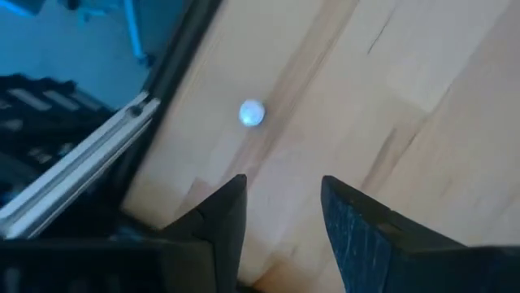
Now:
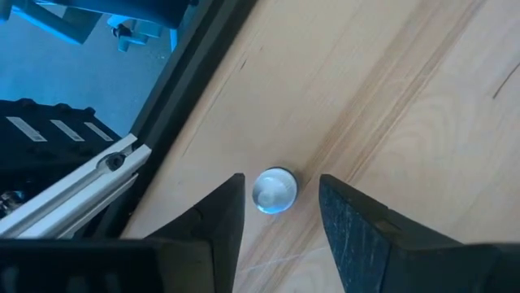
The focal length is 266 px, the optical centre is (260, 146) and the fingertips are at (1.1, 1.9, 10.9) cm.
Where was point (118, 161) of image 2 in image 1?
[135, 111]
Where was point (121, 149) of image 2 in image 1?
[137, 103]
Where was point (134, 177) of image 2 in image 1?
[150, 120]
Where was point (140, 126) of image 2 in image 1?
[149, 85]
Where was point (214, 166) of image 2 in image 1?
[208, 107]
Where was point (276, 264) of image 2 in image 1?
[251, 168]
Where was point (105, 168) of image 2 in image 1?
[129, 117]
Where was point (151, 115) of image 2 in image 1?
[157, 77]
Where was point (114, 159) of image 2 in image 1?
[133, 110]
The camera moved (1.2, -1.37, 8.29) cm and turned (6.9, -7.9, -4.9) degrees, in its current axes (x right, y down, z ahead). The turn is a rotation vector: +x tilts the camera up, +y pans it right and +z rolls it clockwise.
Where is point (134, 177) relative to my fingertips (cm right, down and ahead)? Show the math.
Match in image 1: (150, 120)
Lens distortion: small
Corrected for the turn = (150, 120) rotated by (-6.9, 7.9, 4.9) degrees = (193, 145)
Shift in x = 193 - 134 = 59 px
Pixels from centre = 193 - 260 = -67 px
Depth = (focal length · move right - pixels from centre · move ahead) / shift = (266 · 1.2 - (-67) · 8.29) / 59 = (319.2 - (-555.43)) / 59 = 874.63 / 59 = 14.8 cm
Right of the camera = (x - centre x) · depth / focal length = (134 - 260) · 14.8 / 266 = -7.0 cm
Down from the camera = (y - centre y) · depth / focal length = (177 - 146) · 14.8 / 266 = 1.7 cm
From the fingertips = (right, down, depth) - fingertips = (-7.0, 1.7, 14.8) - (1.1, 1.9, 10.9) = (-8.1, -0.2, 3.9) cm
Would the fingertips close on that exact spot? no
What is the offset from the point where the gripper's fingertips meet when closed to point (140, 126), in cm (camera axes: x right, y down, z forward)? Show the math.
Match in image 1: (149, 85)
Lens distortion: small
Corrected for the turn = (149, 85) rotated by (-6.9, 7.9, 4.9) degrees = (196, 113)
Shift in x = 196 - 140 = 56 px
Pixels from centre = 196 - 260 = -64 px
Depth = (focal length · move right - pixels from centre · move ahead) / shift = (266 · 1.2 - (-64) · 8.29) / 56 = (319.2 - (-530.56)) / 56 = 849.76 / 56 = 15.2 cm
Right of the camera = (x - centre x) · depth / focal length = (140 - 260) · 15.2 / 266 = -6.9 cm
Down from the camera = (y - centre y) · depth / focal length = (126 - 146) · 15.2 / 266 = -1.1 cm
From the fingertips = (right, down, depth) - fingertips = (-6.9, -1.1, 15.2) - (1.1, 1.9, 10.9) = (-8.0, -3.0, 4.3) cm
Would the fingertips close on that exact spot? no
